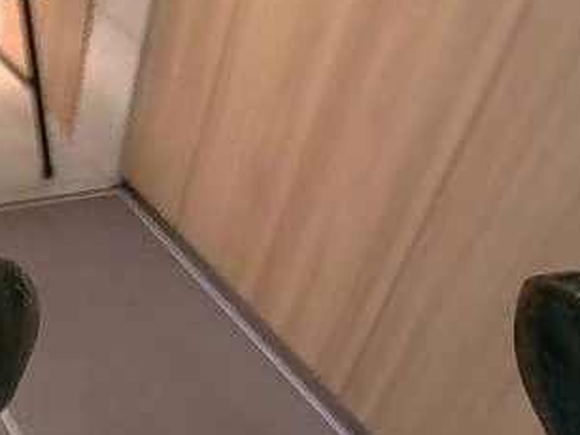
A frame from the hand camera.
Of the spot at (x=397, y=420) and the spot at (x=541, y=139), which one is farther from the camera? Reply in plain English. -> I think the spot at (x=397, y=420).
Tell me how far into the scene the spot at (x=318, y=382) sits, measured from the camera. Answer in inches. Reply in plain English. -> 46.2 in from the camera.
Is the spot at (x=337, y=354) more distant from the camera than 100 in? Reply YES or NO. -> NO
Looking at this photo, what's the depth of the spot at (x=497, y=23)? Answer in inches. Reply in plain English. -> About 35.1 in from the camera.
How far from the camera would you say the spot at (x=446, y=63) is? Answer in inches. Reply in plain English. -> Close to 37.0 in.
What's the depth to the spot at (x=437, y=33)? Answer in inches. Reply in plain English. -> The spot at (x=437, y=33) sits about 37.1 in away.
